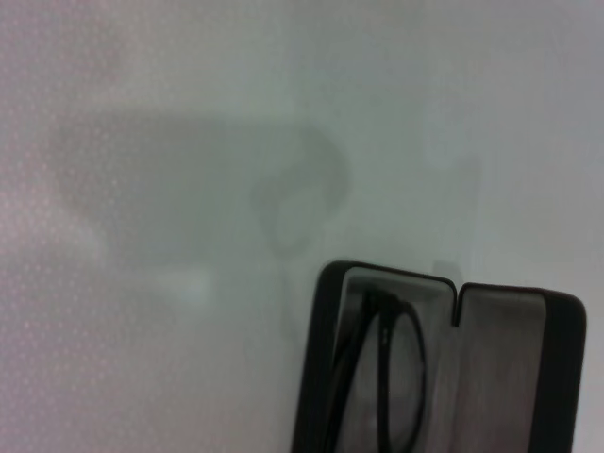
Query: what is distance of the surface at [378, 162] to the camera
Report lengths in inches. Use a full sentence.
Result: The image puts the surface at [378, 162] at a depth of 9.1 in.
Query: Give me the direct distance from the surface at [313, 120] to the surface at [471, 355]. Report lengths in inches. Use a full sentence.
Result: As the crow flies, the surface at [313, 120] to the surface at [471, 355] is 4.3 in.
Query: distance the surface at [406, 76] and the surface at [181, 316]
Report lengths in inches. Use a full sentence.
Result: The surface at [406, 76] and the surface at [181, 316] are 5.3 in apart.
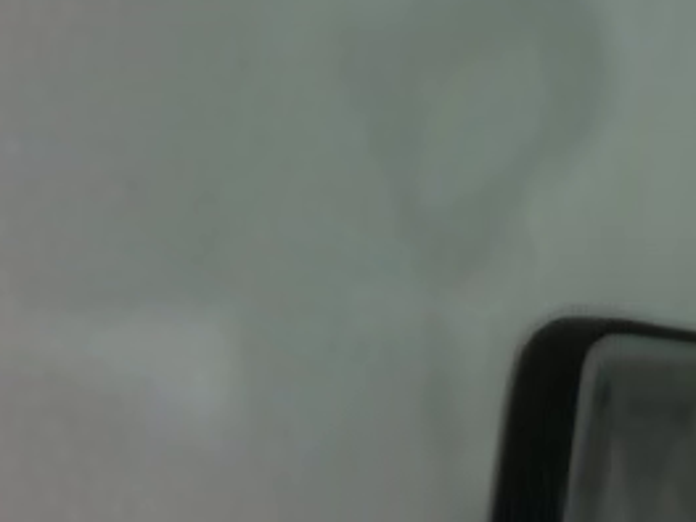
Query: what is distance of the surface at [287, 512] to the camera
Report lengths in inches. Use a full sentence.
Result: The image puts the surface at [287, 512] at a depth of 8.1 in.
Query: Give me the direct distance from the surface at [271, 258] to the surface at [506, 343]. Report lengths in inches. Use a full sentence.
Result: As the crow flies, the surface at [271, 258] to the surface at [506, 343] is 1.5 in.
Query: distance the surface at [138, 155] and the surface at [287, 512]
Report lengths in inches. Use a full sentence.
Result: The surface at [138, 155] and the surface at [287, 512] are 1.9 in apart.
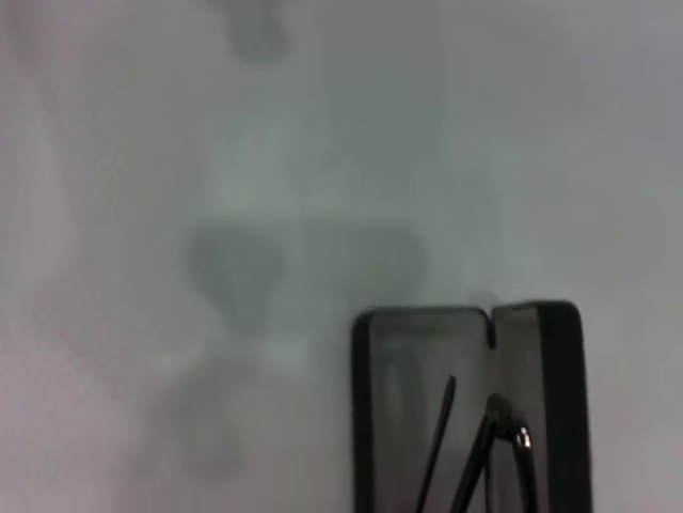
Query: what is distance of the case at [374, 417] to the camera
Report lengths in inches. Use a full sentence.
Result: The image puts the case at [374, 417] at a depth of 10.7 in.
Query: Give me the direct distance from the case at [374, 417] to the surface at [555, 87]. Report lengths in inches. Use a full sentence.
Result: As the crow flies, the case at [374, 417] to the surface at [555, 87] is 8.1 in.
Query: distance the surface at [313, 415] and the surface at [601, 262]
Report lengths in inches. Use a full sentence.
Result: The surface at [313, 415] and the surface at [601, 262] are 7.3 in apart.
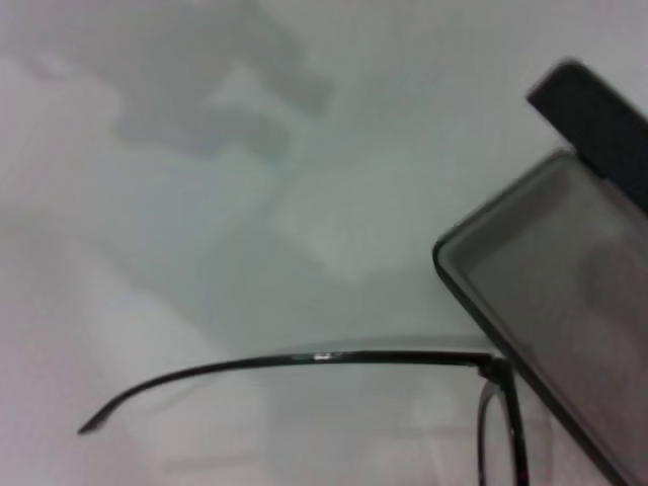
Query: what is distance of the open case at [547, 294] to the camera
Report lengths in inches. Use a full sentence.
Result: The image puts the open case at [547, 294] at a depth of 8.4 in.
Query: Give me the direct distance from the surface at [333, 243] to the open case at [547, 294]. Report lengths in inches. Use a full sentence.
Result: As the crow flies, the surface at [333, 243] to the open case at [547, 294] is 3.2 in.
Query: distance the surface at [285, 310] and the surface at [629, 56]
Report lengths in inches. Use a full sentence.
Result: The surface at [285, 310] and the surface at [629, 56] are 6.6 in apart.
